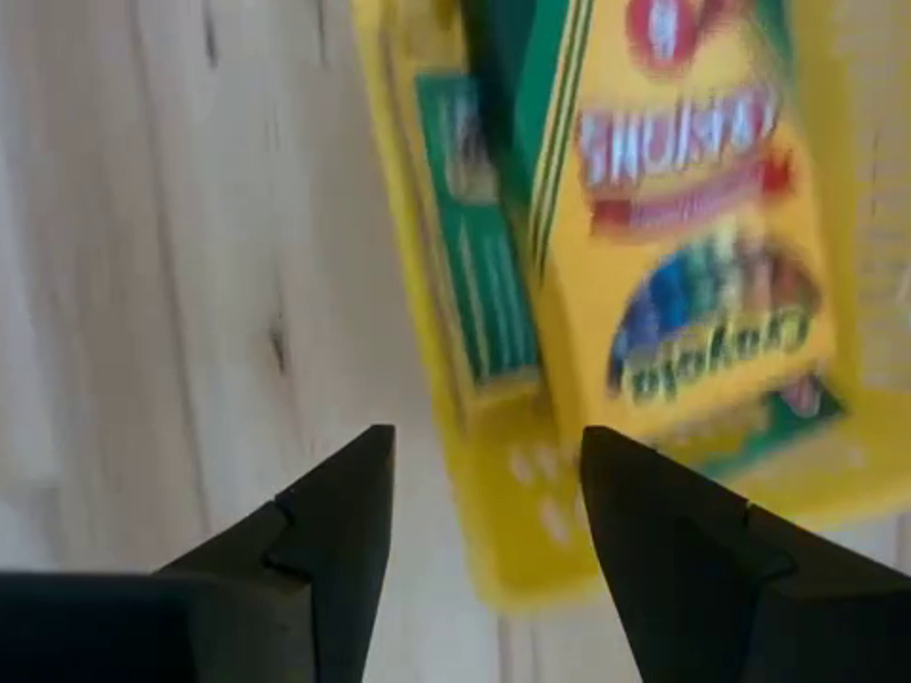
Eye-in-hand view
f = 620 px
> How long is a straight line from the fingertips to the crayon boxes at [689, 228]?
6.3 cm.
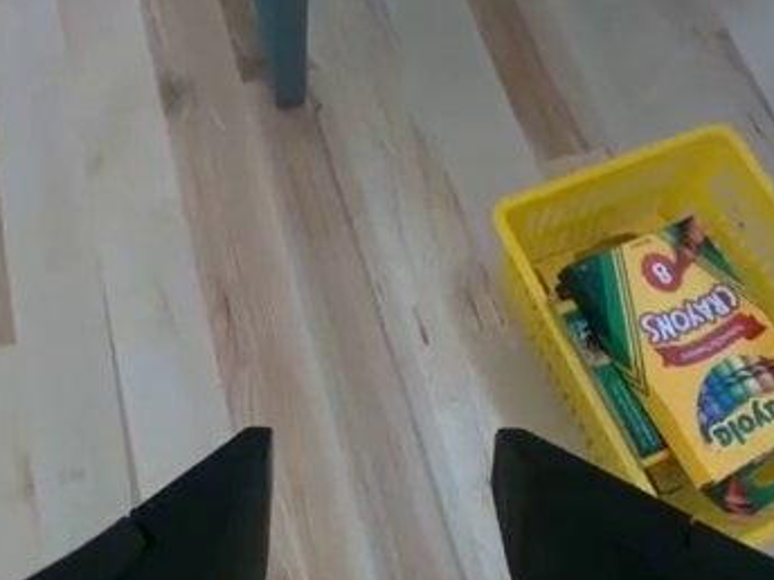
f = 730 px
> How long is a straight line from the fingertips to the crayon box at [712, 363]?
22.8 cm.
